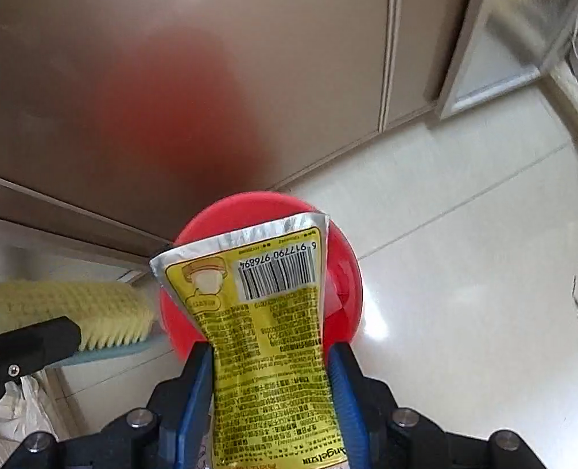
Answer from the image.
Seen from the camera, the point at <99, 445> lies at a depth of 0.056 m.
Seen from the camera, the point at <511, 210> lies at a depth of 0.527 m.
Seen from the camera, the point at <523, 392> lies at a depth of 0.462 m.
